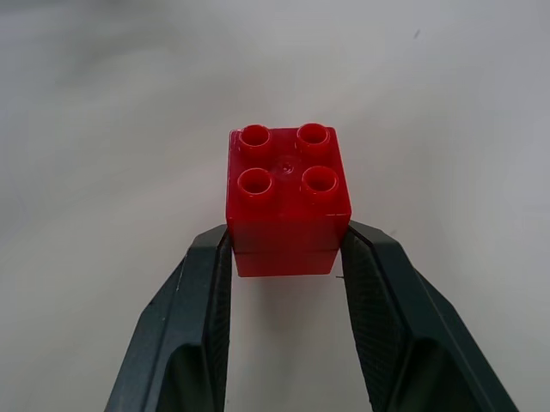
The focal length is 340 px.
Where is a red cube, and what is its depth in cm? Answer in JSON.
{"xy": [287, 205], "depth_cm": 8.5}
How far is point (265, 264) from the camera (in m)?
0.100
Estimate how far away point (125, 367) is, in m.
0.056
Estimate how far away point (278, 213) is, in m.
0.084
